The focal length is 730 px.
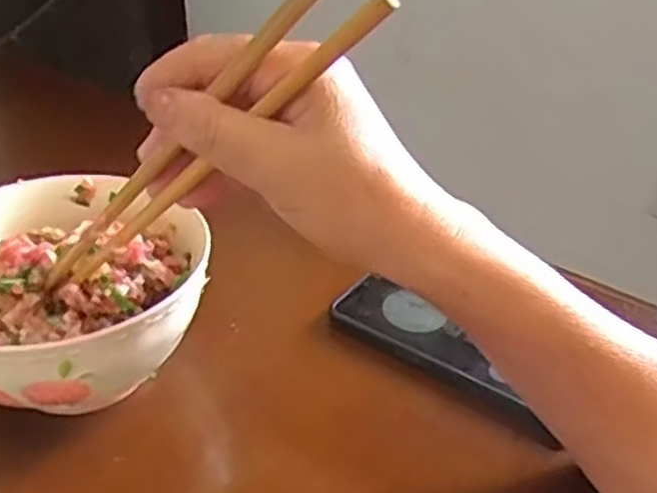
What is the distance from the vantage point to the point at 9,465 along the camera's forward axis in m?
0.366

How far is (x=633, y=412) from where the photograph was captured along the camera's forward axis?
0.295 meters

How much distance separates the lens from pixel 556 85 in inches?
63.21

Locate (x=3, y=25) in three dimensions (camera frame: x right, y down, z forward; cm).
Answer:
(-73.2, -49.6, 173.6)

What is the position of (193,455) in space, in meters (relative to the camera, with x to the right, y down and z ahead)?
(-0.068, 0.105, 0.369)

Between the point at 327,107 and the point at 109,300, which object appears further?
the point at 109,300

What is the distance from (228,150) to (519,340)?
137 millimetres

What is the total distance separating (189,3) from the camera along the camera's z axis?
71.70 inches

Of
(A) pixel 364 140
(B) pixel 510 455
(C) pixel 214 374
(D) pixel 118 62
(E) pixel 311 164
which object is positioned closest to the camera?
(E) pixel 311 164

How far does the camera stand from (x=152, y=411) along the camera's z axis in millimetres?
399

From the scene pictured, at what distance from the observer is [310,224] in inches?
11.25

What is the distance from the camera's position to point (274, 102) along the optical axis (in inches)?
11.06

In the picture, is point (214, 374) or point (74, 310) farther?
point (214, 374)

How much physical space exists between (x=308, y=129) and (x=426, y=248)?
6.4 centimetres

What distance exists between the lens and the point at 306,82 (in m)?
0.276

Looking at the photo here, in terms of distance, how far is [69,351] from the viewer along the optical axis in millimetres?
324

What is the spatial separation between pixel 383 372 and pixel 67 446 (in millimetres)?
170

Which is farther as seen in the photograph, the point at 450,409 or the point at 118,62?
the point at 118,62

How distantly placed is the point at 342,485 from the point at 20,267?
191mm

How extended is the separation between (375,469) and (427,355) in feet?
0.271

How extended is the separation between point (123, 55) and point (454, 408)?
1.620 metres

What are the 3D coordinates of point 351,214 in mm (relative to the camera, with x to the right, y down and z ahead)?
(9, -12, 279)

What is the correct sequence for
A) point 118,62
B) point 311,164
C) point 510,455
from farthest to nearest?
point 118,62
point 510,455
point 311,164
